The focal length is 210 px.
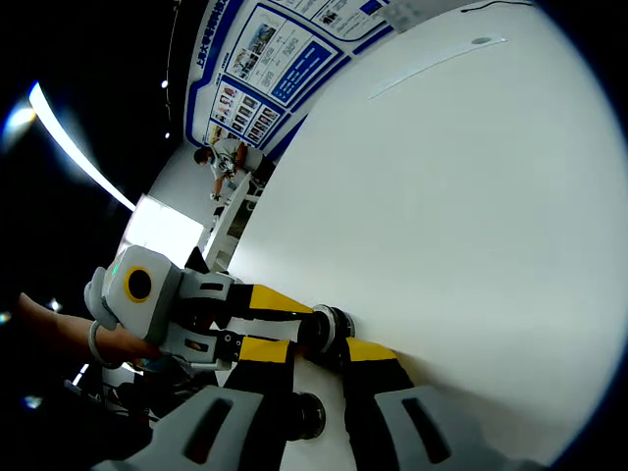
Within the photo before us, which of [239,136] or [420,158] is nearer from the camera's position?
[420,158]

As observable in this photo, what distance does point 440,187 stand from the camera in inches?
4.96

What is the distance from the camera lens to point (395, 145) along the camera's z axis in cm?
19.1

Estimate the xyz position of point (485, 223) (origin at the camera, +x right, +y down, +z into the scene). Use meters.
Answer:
(0.095, -0.011, 0.089)

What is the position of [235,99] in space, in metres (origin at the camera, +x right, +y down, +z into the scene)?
(-1.130, -1.981, 2.204)

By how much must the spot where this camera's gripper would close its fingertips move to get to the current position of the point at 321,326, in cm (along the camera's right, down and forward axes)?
(-0.2, -0.8, 0.2)

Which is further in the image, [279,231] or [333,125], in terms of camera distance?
[333,125]

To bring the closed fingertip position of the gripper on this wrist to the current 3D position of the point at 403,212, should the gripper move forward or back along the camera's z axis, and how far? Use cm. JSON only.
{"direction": "forward", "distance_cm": 2.1}

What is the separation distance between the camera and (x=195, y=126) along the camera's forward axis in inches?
113.23

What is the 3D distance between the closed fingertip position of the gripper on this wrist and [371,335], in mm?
31

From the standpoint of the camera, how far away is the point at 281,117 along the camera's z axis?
2.408m

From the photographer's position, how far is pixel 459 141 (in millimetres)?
122

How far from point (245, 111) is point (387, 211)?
310.2cm

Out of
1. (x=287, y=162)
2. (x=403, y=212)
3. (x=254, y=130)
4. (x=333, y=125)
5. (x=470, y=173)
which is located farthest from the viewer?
(x=254, y=130)

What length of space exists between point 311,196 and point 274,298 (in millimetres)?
195

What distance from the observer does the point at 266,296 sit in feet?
0.470

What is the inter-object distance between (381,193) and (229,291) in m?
0.153

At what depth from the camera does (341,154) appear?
0.287 m

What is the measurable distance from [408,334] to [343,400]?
0.208 ft

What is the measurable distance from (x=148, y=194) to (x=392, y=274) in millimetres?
4462

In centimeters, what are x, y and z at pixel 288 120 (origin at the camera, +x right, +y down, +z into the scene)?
(-39.0, -165.6, 243.4)

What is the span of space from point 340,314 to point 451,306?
71 mm

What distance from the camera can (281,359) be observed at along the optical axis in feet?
0.264

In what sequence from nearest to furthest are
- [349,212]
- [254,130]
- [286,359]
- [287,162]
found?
[286,359]
[349,212]
[287,162]
[254,130]

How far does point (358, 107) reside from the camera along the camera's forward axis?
337mm

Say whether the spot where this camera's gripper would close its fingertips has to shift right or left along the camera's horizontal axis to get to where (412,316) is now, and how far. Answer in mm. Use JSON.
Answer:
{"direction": "right", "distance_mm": 50}

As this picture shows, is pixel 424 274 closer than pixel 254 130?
Yes
